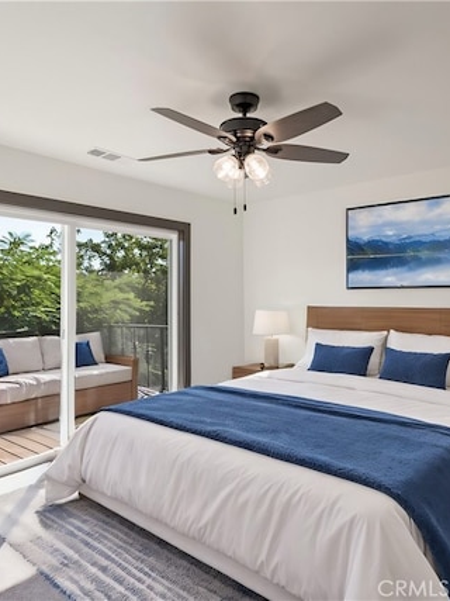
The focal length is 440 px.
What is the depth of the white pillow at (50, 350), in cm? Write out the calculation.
Endpoints: (49, 335), (54, 369)
Physical size ≈ 28.4 cm
Size in the image = √((54 - 49)² + (369 - 335)²) = 34 px
Distance from the camera = focal length × physical size / size in the image = 440 × 28.4 / 34 = 367.5 cm
